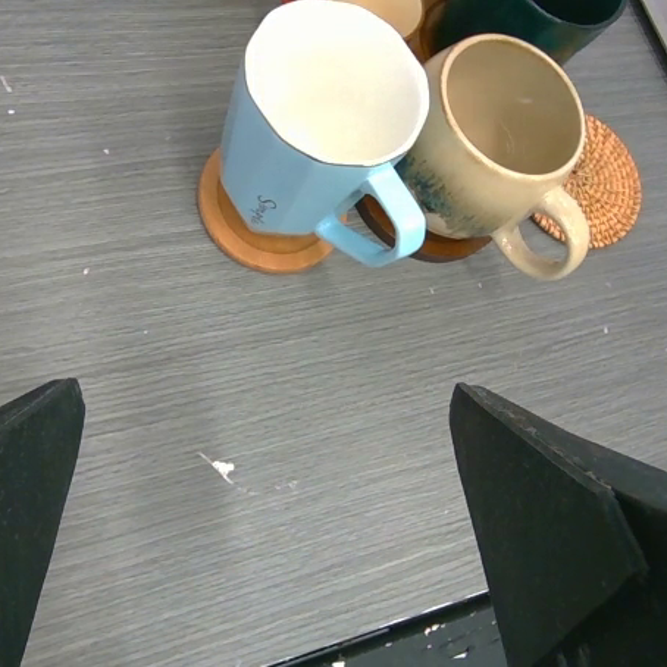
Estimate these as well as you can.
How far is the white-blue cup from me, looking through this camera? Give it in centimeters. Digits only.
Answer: 27
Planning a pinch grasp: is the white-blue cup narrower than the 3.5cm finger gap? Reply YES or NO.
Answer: NO
